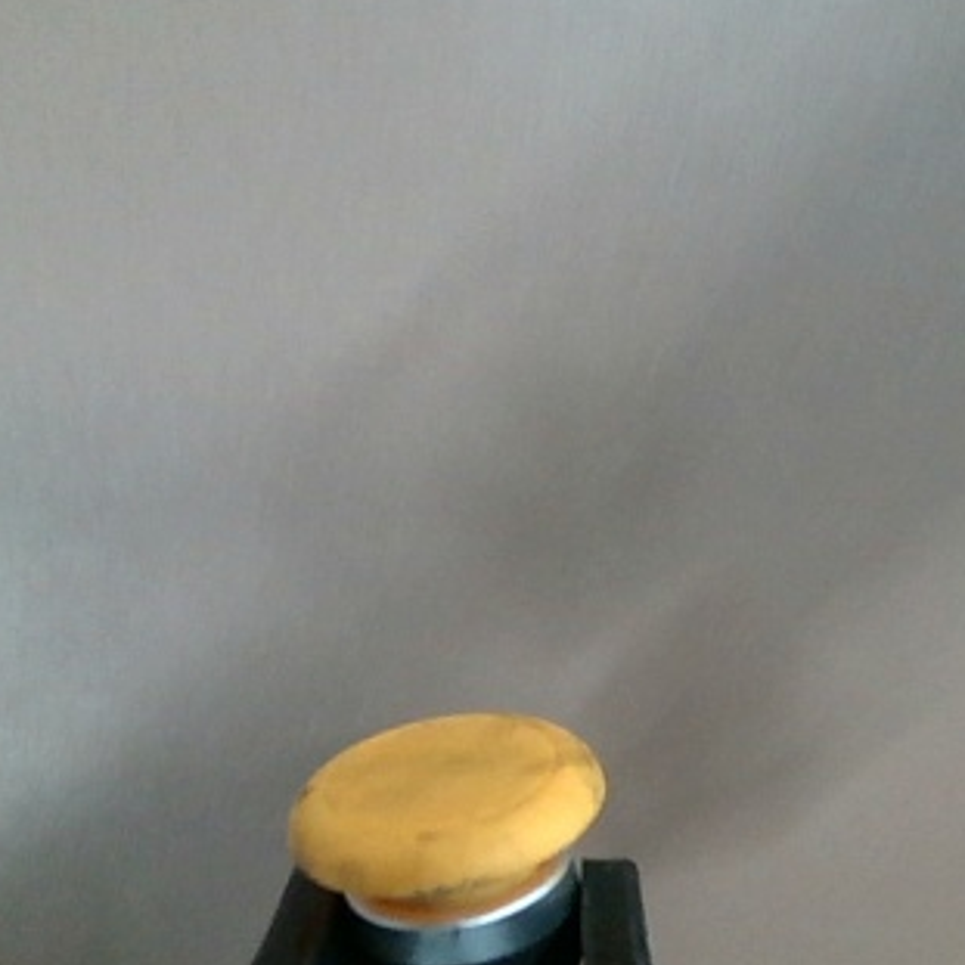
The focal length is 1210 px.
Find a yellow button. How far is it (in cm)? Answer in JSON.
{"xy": [448, 817], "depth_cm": 13.8}
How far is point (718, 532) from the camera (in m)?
0.222
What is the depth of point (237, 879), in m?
0.234
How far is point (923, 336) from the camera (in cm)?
21.5
